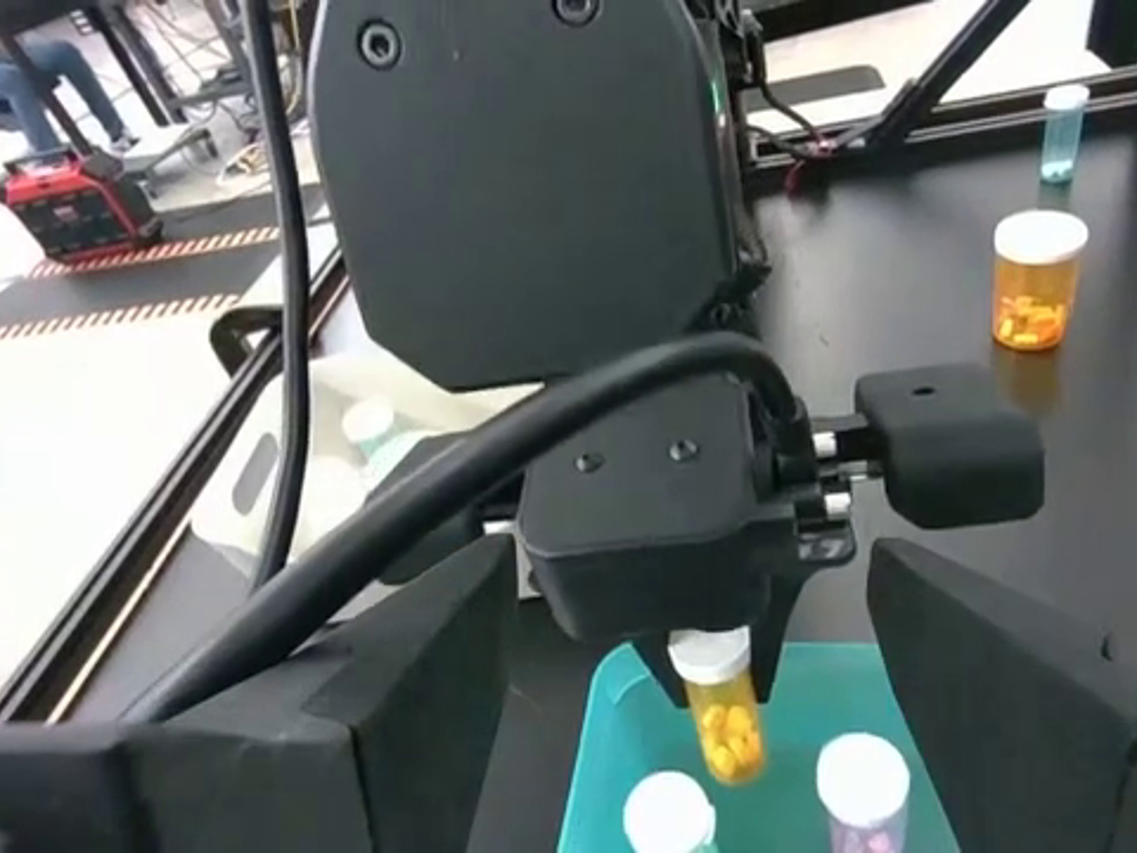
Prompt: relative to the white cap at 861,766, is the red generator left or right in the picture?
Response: left

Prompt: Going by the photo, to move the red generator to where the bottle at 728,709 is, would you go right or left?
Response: right

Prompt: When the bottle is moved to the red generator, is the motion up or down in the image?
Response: up

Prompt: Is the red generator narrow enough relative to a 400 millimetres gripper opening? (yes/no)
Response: no

